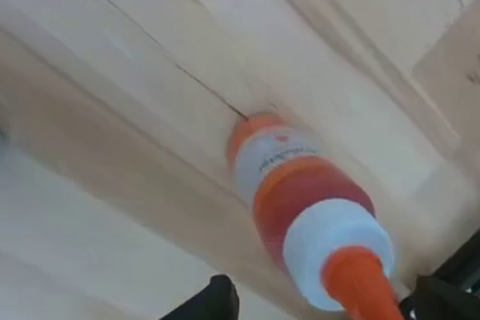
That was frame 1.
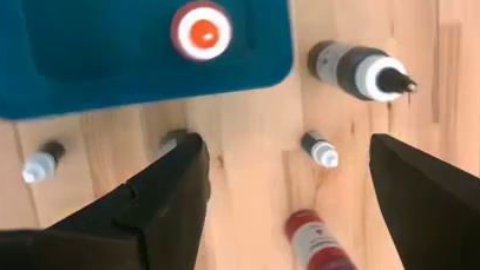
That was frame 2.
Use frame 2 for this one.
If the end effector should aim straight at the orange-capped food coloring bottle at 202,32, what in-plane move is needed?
1.5 inches to the left, 0.4 inches up
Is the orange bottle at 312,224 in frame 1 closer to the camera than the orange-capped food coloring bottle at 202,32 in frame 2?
Yes
